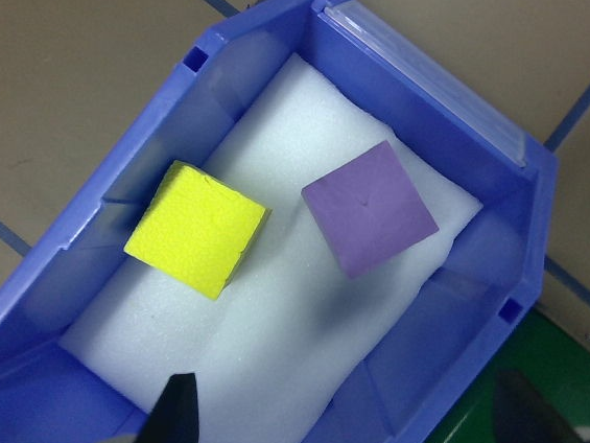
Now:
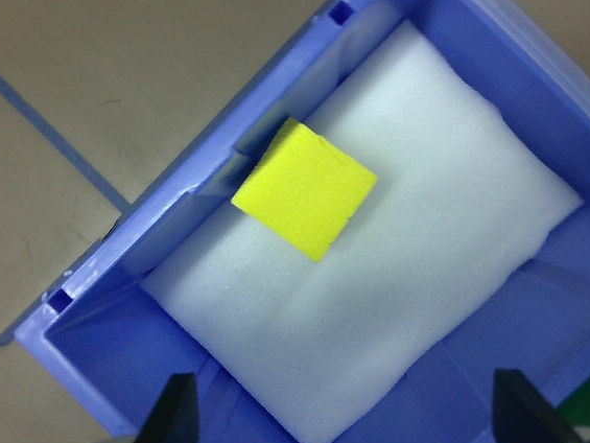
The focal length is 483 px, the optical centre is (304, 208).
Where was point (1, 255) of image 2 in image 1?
out of view
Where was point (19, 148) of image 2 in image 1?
out of view
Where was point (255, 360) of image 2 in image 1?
hidden
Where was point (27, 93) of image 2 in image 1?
out of view
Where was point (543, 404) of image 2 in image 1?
on the gripper
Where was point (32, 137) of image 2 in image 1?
out of view
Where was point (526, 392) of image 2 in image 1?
on the gripper
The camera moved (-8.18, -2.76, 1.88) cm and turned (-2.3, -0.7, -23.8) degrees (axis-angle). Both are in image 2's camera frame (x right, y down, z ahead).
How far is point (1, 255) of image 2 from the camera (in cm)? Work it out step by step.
Match in image 1: out of view, so can't triangulate
Estimated depth ≈ 35.6 cm
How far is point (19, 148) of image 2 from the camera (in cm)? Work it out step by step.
Match in image 1: out of view, so can't triangulate
Estimated depth ≈ 35.4 cm
